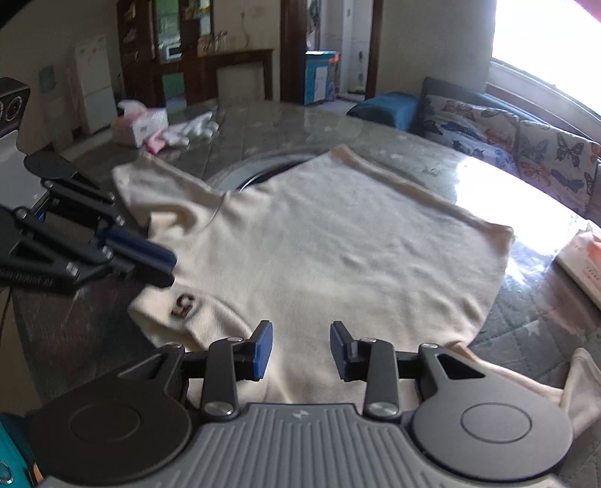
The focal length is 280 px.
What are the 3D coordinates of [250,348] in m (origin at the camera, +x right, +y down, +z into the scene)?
(-0.018, 0.031, 0.095)

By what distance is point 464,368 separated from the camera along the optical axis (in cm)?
6.9

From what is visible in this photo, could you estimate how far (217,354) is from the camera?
0.269 ft

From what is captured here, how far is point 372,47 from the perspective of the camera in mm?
1530

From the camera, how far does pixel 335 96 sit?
11.252 ft

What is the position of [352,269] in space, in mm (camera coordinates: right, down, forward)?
(45, 8, 237)

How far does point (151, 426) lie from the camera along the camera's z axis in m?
0.045

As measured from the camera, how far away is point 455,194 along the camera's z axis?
1.123 feet

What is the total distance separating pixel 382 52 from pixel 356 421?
85.74 inches

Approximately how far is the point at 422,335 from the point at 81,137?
14.823 ft

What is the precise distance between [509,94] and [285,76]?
1878 mm

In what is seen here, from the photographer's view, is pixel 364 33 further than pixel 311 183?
Yes

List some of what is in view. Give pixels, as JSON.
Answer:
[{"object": "round glass inset", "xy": [259, 171]}]

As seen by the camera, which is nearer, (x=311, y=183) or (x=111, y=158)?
(x=311, y=183)

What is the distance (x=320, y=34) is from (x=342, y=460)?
4442mm

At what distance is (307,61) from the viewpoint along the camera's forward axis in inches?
96.16

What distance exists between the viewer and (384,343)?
0.298ft

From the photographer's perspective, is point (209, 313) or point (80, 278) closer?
point (80, 278)
